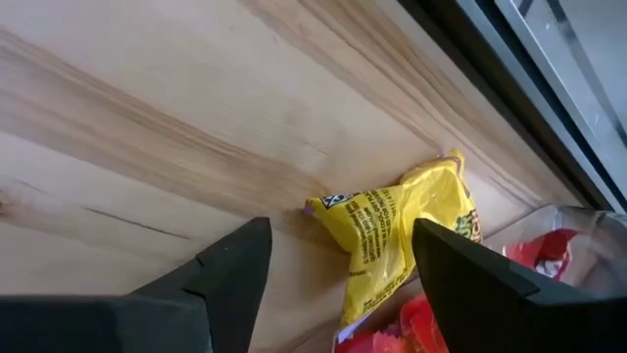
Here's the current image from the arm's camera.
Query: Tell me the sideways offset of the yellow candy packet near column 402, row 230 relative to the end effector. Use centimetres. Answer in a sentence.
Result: The horizontal offset in the image from the tool tip to the yellow candy packet near column 402, row 230 is 2 centimetres to the right.
